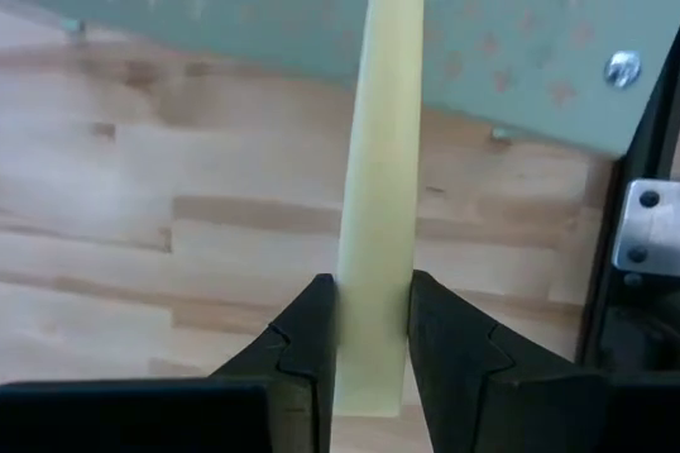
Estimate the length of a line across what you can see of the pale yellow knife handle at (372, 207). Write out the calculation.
Physical size ≈ 1.7 cm
Edges: (344, 205), (415, 210)
Apparent size = √((415 - 344)² + (210 - 205)²) = 71 px
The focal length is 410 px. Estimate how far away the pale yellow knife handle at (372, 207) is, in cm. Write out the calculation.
Distance = focal length · physical size / apparent size = 410 · 1.7 / 71 = 9.8 cm
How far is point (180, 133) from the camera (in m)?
0.28
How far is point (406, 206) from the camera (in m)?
0.10
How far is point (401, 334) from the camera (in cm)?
10.2
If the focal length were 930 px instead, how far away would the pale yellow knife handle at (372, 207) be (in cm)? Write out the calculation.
Distance = focal length · physical size / apparent size = 930 · 1.7 / 71 = 22.3 cm
